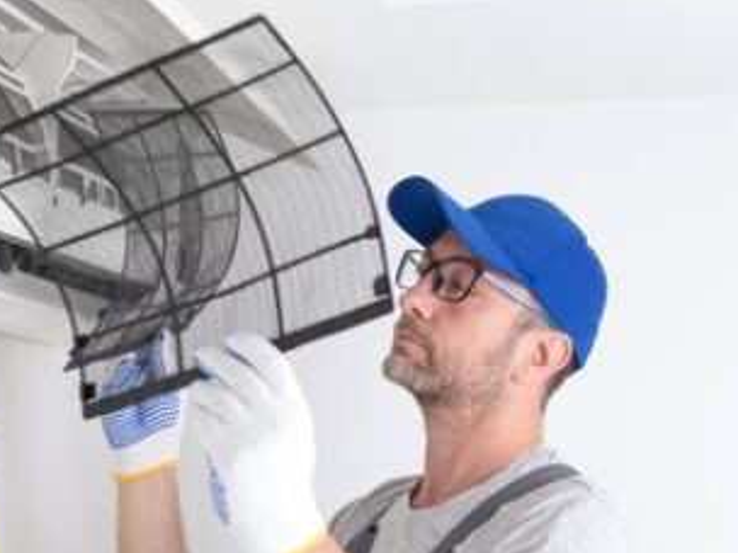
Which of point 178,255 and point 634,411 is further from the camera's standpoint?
point 634,411

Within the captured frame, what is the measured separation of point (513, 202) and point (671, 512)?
954 mm

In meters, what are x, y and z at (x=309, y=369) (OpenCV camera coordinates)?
(-0.12, 0.19, 2.78)

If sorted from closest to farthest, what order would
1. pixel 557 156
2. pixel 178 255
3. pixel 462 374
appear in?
pixel 178 255, pixel 462 374, pixel 557 156

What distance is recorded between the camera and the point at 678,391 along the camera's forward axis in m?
2.66

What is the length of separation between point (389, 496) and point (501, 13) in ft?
2.78

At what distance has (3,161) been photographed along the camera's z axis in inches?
61.9

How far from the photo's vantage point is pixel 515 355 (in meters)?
1.84

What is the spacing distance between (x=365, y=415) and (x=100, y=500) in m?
0.54

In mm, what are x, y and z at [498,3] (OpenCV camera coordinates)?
(208, -437, 2305)

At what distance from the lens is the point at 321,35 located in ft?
7.98

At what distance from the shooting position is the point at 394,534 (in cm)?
184

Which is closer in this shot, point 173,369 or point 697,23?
point 173,369

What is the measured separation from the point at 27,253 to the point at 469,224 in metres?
0.61

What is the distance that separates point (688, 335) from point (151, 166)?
1437 millimetres

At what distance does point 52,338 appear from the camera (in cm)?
230

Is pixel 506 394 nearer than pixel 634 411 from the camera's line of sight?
Yes

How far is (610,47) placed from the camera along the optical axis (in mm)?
2513

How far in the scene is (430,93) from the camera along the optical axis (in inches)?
109

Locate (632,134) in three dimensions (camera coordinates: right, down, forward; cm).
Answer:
(51, -28, 278)

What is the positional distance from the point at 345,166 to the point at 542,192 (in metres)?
1.32

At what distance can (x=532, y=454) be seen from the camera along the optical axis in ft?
5.94

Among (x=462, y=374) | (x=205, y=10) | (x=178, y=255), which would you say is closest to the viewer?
(x=178, y=255)
